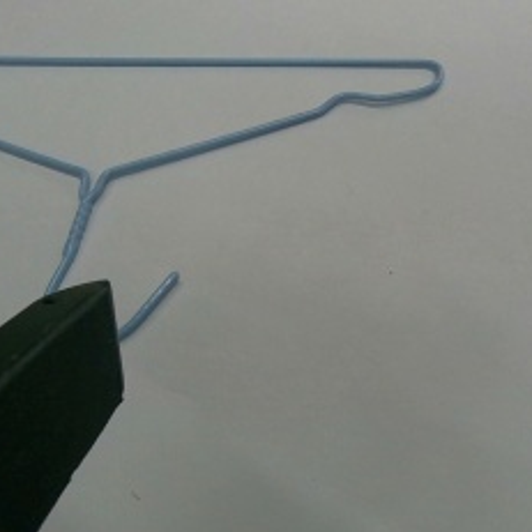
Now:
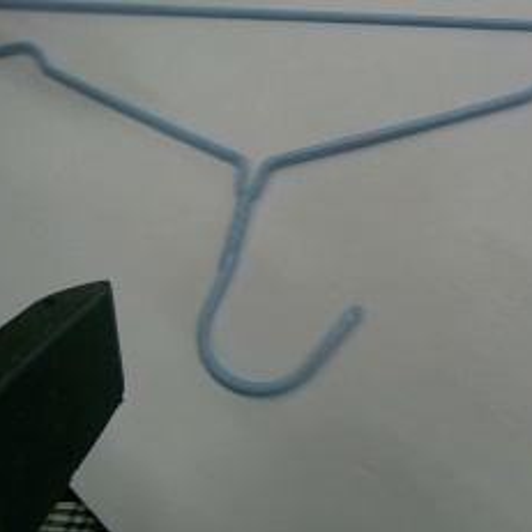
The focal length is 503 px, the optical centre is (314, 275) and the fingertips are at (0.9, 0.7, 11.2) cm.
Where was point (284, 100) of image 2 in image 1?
[122, 125]
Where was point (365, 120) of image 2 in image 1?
[189, 137]
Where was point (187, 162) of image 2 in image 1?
[37, 178]
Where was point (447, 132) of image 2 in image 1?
[255, 142]
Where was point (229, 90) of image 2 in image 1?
[75, 120]
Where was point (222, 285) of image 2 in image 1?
[65, 266]
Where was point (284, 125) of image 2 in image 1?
[121, 144]
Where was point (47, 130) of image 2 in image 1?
out of view
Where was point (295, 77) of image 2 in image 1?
[132, 107]
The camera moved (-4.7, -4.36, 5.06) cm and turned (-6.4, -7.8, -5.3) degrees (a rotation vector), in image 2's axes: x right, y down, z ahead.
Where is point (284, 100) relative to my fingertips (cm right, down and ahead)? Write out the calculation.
Match in image 1: (122, 125)
Lens distortion: small
Without the rotation = (122, 125) rotated by (6.4, 7.8, 5.3) degrees = (208, 55)
Disparity in x = 208 - 284 = -76 px
Pixels from centre = 208 - 314 = -106 px
Depth = (focal length * move right - pixels from centre * move ahead) / disparity = (503 * (-4.7) - (-106) * 5.06) / (-76) = (-2364.1 - (-536.36)) / (-76) = -1827.74 / (-76) = 24.0 cm
Right of the camera = (x - centre x) * depth / focal length = (284 - 314) * 24.0 / 503 = -1.4 cm
Down from the camera = (y - centre y) * depth / focal length = (100 - 275) * 24.0 / 503 = -8.3 cm
Offset = (right, down, depth) - fingertips = (-1.4, -8.3, 24.0) - (0.9, 0.7, 11.2) = (-2.3, -9.0, 12.8) cm
Is that point where the fingertips would close? no
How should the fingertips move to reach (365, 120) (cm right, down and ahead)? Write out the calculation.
Match in image 1: (189, 137)
Lens distortion: small
Without the rotation = (189, 137) rotated by (6.4, 7.8, 5.3) degrees = (272, 70)
Disparity in x = 272 - 365 = -93 px
Pixels from centre = 272 - 314 = -42 px
Depth = (focal length * move right - pixels from centre * move ahead) / disparity = (503 * (-4.7) - (-42) * 5.06) / (-93) = (-2364.1 - (-212.52)) / (-93) = -2151.58 / (-93) = 23.1 cm
Right of the camera = (x - centre x) * depth / focal length = (365 - 314) * 23.1 / 503 = 2.3 cm
Down from the camera = (y - centre y) * depth / focal length = (120 - 275) * 23.1 / 503 = -7.1 cm
Offset = (right, down, depth) - fingertips = (2.3, -7.1, 23.1) - (0.9, 0.7, 11.2) = (1.4, -7.8, 11.9) cm
Is that point where the fingertips would close? no
